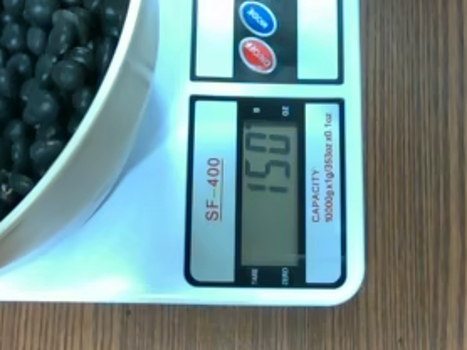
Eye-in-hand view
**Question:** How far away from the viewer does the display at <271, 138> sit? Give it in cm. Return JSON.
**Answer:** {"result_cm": 19.5}

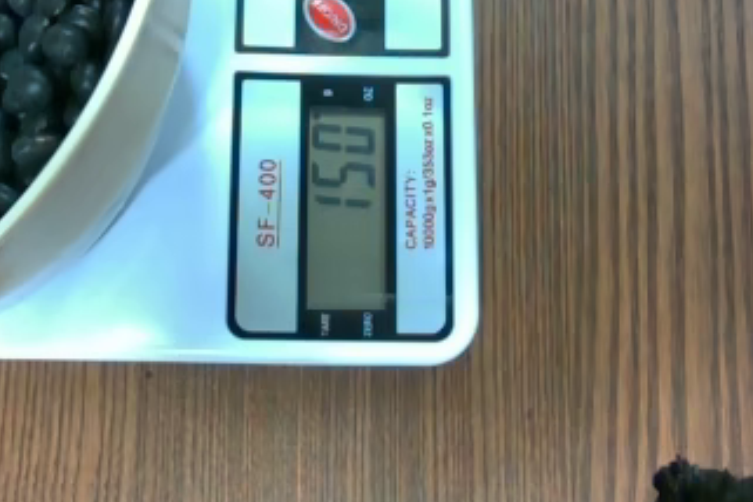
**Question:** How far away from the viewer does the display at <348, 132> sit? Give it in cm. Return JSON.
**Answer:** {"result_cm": 19.5}

